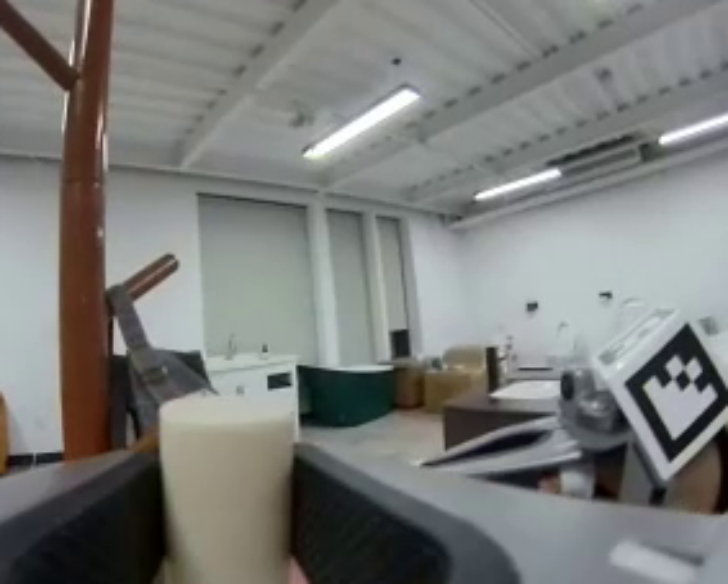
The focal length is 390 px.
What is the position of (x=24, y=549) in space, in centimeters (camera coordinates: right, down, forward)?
(-4.5, 4.1, 3.6)

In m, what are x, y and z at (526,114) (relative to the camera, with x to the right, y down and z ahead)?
(1.644, -1.638, 3.679)

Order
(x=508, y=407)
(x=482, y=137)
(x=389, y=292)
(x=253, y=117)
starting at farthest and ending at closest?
(x=389, y=292), (x=482, y=137), (x=253, y=117), (x=508, y=407)

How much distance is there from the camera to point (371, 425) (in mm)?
3925

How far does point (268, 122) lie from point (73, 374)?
3.307 meters

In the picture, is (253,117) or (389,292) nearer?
(253,117)

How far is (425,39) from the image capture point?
2.417m

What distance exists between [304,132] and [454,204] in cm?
306.5

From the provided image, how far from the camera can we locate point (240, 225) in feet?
12.488

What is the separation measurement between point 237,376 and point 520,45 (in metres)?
3.417

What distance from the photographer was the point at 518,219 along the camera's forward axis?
18.209 ft

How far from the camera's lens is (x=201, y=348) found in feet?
10.627

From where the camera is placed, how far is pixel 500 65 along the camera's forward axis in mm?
2859

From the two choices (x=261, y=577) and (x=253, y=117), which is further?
(x=253, y=117)

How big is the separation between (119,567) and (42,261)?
332.9cm

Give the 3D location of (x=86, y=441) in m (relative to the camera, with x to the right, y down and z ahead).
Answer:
(-0.160, 0.097, 0.185)

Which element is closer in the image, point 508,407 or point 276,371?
point 508,407

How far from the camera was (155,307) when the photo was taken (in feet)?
9.774

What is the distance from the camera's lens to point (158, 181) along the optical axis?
3137 mm

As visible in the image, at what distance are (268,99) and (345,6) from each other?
1.149 metres

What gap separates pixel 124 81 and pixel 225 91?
0.755 m

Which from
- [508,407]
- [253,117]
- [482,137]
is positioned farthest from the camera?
[482,137]

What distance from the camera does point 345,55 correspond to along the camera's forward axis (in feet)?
7.907
